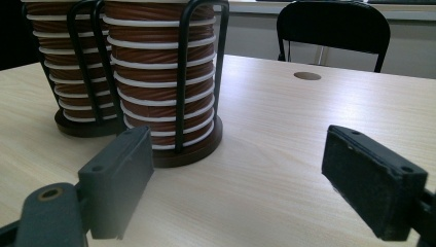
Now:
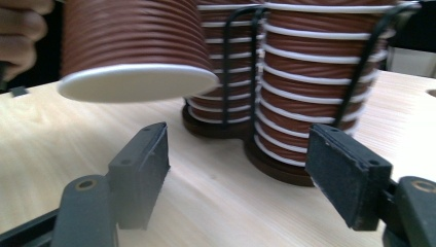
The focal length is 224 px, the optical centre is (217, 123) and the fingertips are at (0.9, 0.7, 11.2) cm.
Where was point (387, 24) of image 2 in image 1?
[191, 11]
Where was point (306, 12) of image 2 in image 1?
[128, 3]
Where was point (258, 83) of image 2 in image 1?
[114, 76]
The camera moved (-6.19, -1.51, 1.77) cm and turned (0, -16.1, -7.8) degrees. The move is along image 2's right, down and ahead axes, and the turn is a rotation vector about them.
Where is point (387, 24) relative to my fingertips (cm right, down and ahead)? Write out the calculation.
Match in image 1: (191, 11)
Lens distortion: small
Without the rotation = (191, 11) rotated by (0, 16.1, 7.8) degrees = (270, 11)
Disparity in x = 270 - 387 = -117 px
Pixels from centre = 270 - 217 = 53 px
Depth = (focal length · move right - pixels from centre · move ahead) / disparity = (224 · (-6.19) - 53 · 1.77) / (-117) = (-1386.56 - 93.81) / (-117) = -1480.37 / (-117) = 12.7 cm
Right of the camera = (x - centre x) · depth / focal length = (387 - 217) · 12.7 / 224 = 9.6 cm
Down from the camera = (y - centre y) · depth / focal length = (24 - 123) · 12.7 / 224 = -5.6 cm
From the fingertips = (right, down, depth) - fingertips = (9.6, -5.6, 12.7) - (0.9, 0.7, 11.2) = (8.7, -6.3, 1.5) cm
If I closed now, would that point be between the fingertips? no
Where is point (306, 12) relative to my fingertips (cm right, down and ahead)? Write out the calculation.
Match in image 1: (128, 3)
Lens distortion: small
Without the rotation = (128, 3) rotated by (0, 16.1, 7.8) degrees = (211, 4)
Disparity in x = 211 - 306 = -95 px
Pixels from centre = 211 - 217 = -6 px
Depth = (focal length · move right - pixels from centre · move ahead) / disparity = (224 · (-6.19) - (-6) · 1.77) / (-95) = (-1386.56 - (-10.62)) / (-95) = -1375.94 / (-95) = 14.5 cm
Right of the camera = (x - centre x) · depth / focal length = (306 - 217) · 14.5 / 224 = 5.8 cm
Down from the camera = (y - centre y) · depth / focal length = (12 - 123) · 14.5 / 224 = -7.2 cm
From the fingertips = (right, down, depth) - fingertips = (5.8, -7.2, 14.5) - (0.9, 0.7, 11.2) = (4.9, -7.9, 3.3) cm
If I closed now, would that point be between the fingertips? no
